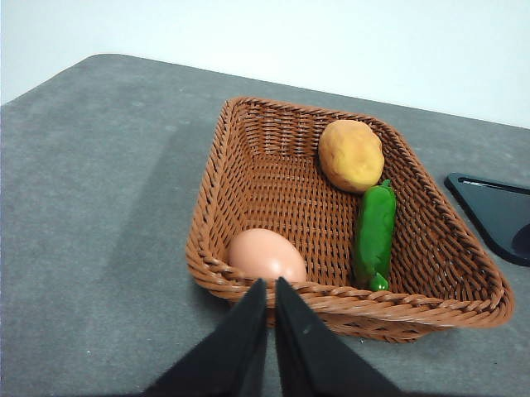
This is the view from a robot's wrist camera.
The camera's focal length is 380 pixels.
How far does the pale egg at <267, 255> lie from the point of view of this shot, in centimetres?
Its depth is about 23.8 cm.

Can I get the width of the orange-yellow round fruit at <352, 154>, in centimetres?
I'd say 6.6 cm.

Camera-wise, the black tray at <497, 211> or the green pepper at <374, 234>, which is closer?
The green pepper, by the look of it.

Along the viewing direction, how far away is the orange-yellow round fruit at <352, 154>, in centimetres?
The camera is 36.7 cm from the orange-yellow round fruit at <352, 154>.

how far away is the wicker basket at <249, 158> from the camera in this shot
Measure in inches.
About 16.2 in.

